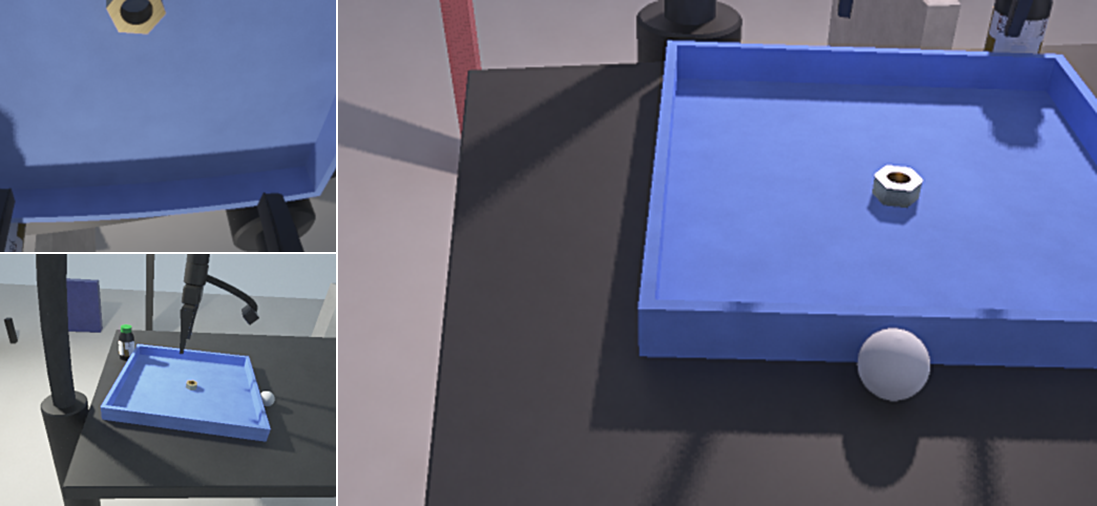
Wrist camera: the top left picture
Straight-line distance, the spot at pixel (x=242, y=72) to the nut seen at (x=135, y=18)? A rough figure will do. 8 cm.
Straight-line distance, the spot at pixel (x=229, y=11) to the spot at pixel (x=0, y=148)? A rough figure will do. 18 cm.
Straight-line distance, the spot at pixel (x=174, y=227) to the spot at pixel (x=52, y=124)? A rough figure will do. 183 cm.
